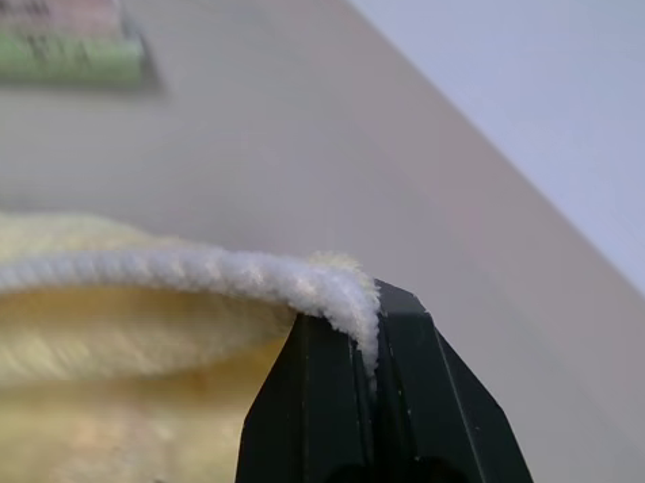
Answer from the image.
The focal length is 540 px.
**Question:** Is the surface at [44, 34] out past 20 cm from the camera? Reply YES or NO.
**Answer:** YES

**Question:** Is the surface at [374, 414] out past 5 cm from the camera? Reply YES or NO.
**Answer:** YES

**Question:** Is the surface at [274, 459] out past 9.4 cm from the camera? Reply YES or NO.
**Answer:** NO

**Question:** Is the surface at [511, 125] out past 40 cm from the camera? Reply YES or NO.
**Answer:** YES

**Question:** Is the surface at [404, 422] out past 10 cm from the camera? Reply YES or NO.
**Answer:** NO

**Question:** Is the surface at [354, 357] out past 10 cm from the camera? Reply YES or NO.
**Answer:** NO

